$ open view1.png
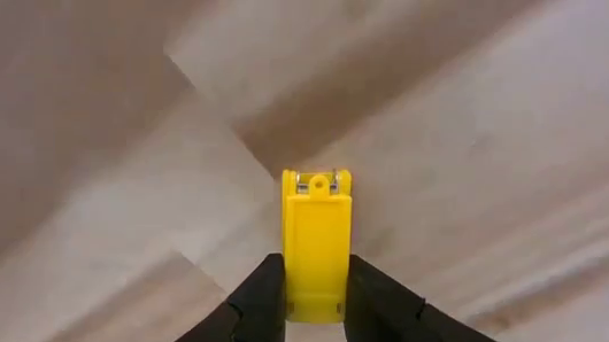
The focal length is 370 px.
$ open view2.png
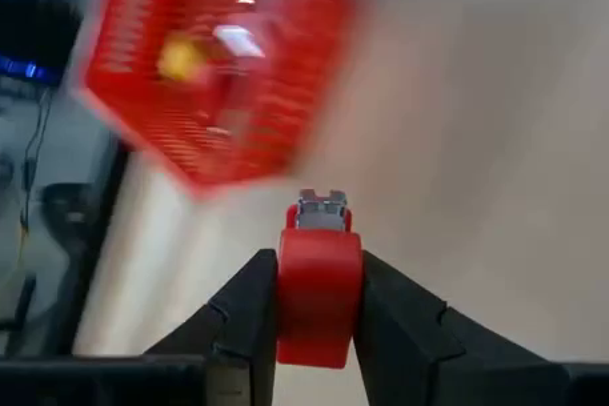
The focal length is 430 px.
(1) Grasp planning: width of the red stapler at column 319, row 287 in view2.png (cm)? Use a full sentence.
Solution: In reality, the red stapler at column 319, row 287 in view2.png is 1.7 cm wide.
